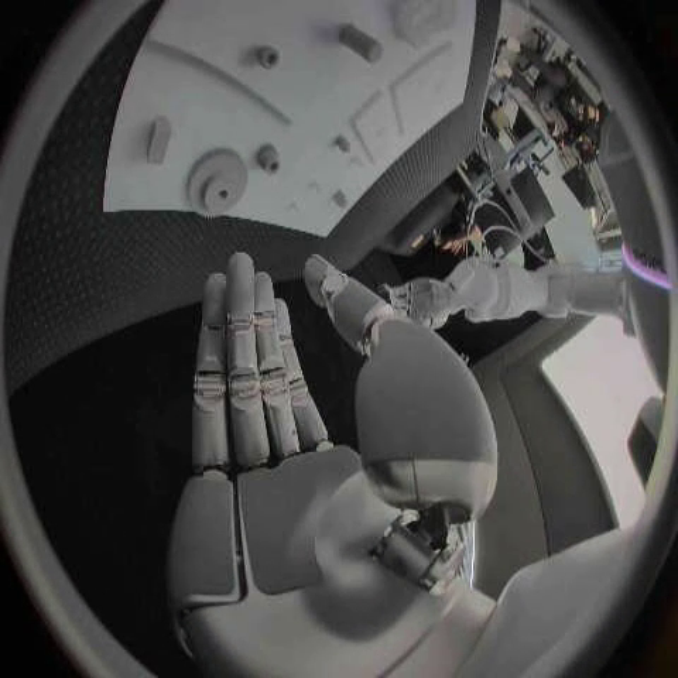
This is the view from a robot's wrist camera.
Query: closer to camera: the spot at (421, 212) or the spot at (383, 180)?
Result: The spot at (383, 180)
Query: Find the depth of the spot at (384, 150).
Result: Roughly 25.4 centimeters
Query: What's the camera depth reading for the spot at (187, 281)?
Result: Roughly 22.9 centimeters
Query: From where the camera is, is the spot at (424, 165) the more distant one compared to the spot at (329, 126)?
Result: Yes
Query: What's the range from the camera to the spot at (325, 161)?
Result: Roughly 22.0 centimeters
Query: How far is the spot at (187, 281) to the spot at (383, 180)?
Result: Roughly 40.5 centimeters
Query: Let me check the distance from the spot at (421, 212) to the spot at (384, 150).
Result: Roughly 118.5 centimeters
